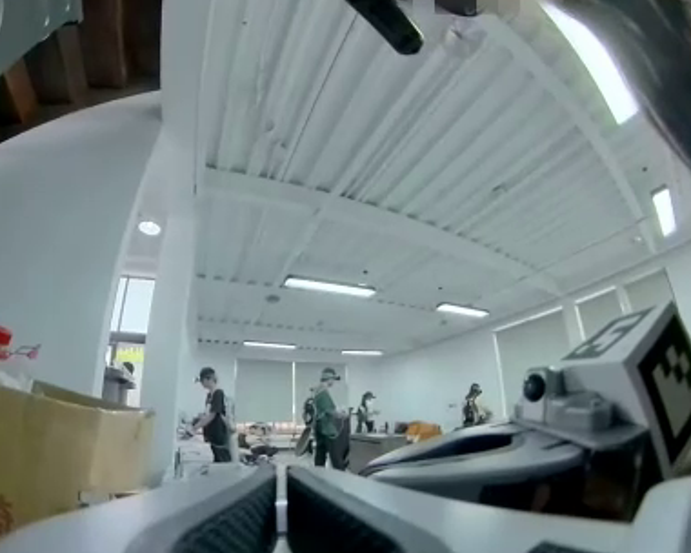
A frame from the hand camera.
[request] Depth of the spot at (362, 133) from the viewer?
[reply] Estimated at 193.5 cm.
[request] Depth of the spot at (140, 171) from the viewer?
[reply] Estimated at 107.5 cm.
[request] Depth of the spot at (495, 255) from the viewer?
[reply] Estimated at 345.7 cm.
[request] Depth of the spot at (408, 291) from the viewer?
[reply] Estimated at 416.4 cm.
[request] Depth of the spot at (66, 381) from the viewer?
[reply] Estimated at 56.8 cm.
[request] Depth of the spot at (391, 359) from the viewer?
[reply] Estimated at 536.1 cm.
